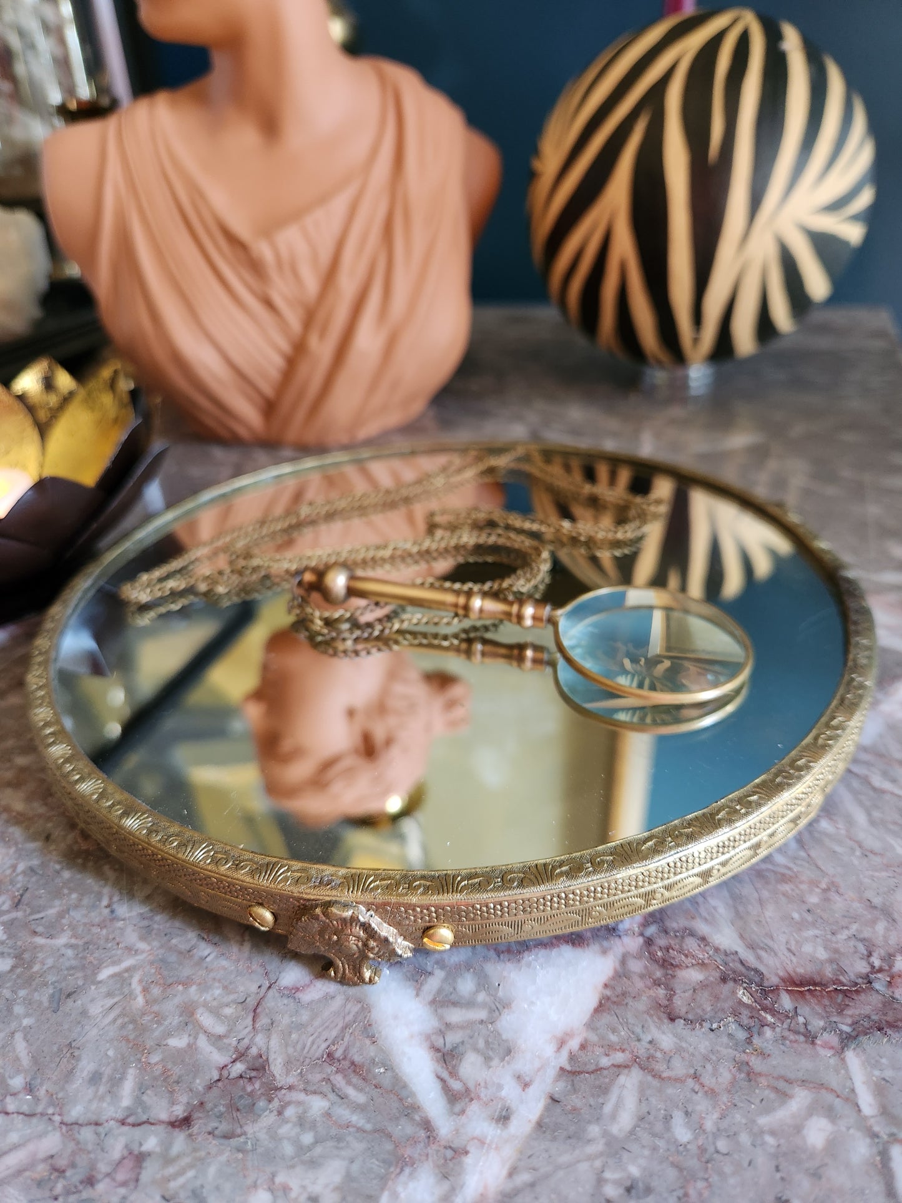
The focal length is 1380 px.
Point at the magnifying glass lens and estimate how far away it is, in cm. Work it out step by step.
Location: (650, 647)
Endpoints: (558, 628), (741, 664)
Span in pixels = √((741 − 558)² + (664 − 628)²) = 187 px
True span ≈ 5.6 cm
Depth = focal length × true span ÷ span in pixels = 1380 × 5.6 ÷ 187 = 41.3 cm
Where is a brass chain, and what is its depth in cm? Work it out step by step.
Location: (446, 539)
Endpoints: (124, 597), (658, 510)
Span in pixels = √((658 − 124)² + (597 − 510)²) = 541 px
True span ≈ 18.8 cm
Depth = focal length × true span ÷ span in pixels = 1380 × 18.8 ÷ 541 = 48.0 cm
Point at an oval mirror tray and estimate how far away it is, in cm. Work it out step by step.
Location: (444, 733)
Endpoints: (41, 745), (865, 697)
Span in pixels = √((865 − 41)² + (745 − 697)²) = 825 px
True span ≈ 23.1 cm
Depth = focal length × true span ÷ span in pixels = 1380 × 23.1 ÷ 825 = 38.6 cm
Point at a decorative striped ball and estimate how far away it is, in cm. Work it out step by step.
Location: (701, 186)
Endpoints: (583, 329), (814, 47)
Span in pixels = √((814 − 583)² + (329 − 47)²) = 365 px
True span ≈ 14.3 cm
Depth = focal length × true span ÷ span in pixels = 1380 × 14.3 ÷ 365 = 54.1 cm
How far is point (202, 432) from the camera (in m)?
0.609
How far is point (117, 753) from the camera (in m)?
0.390
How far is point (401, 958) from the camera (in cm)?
34.8
